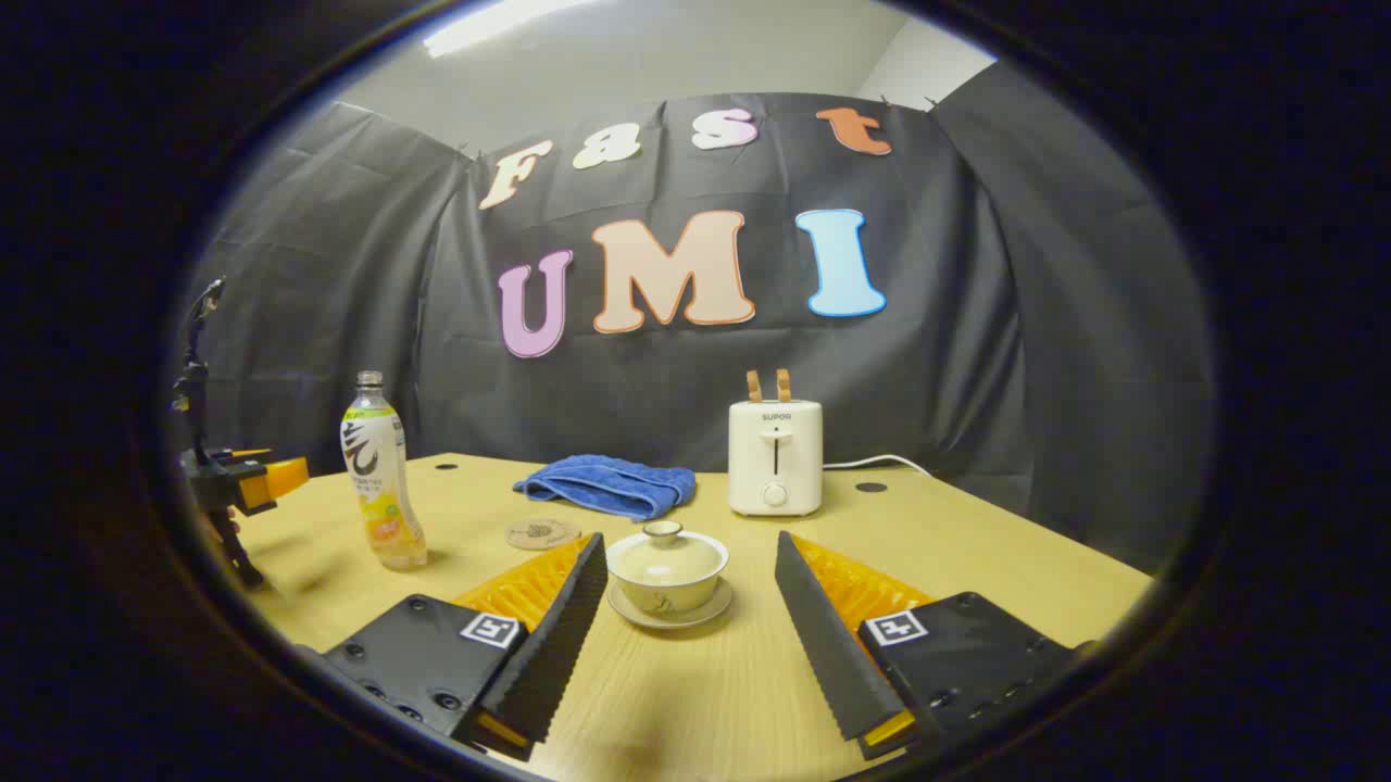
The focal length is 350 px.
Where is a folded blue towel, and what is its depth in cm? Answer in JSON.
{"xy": [609, 482], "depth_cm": 52.8}
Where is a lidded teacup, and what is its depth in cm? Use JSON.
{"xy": [666, 567], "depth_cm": 21.9}
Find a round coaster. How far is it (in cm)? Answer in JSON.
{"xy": [540, 534], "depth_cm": 38.4}
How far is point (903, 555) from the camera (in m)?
0.302
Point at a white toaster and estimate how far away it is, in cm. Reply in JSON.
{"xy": [773, 457], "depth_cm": 46.8}
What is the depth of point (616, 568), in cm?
22.1
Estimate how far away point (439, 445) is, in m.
0.892
